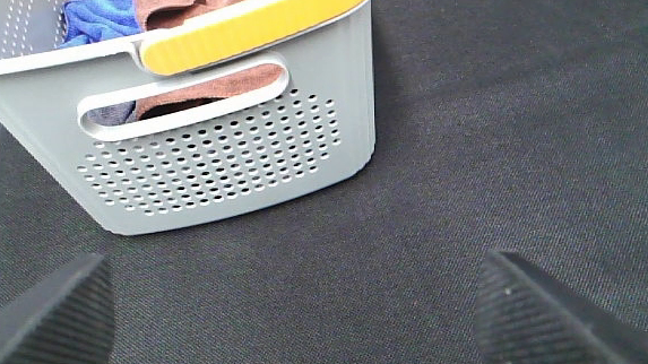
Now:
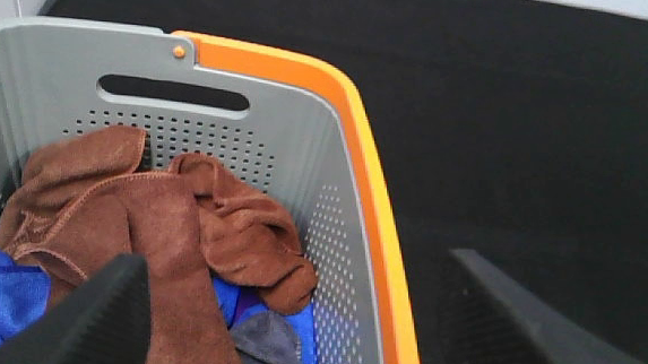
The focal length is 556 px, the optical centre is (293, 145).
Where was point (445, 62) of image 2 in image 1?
out of view
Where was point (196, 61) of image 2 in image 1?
out of view
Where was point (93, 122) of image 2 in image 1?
out of view
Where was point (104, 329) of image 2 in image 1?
on the gripper
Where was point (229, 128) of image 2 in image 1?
out of view
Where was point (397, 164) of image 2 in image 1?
out of view
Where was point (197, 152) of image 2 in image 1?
out of view
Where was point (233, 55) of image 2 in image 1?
out of view
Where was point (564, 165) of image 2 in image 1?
out of view
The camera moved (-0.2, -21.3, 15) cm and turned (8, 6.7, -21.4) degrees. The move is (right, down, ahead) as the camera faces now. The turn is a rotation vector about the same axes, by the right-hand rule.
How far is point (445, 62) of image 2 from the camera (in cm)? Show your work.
Match in image 1: out of view, so can't triangulate
Depth: about 80.4 cm
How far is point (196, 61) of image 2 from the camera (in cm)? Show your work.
Match in image 1: out of view, so can't triangulate
Depth: about 40.5 cm
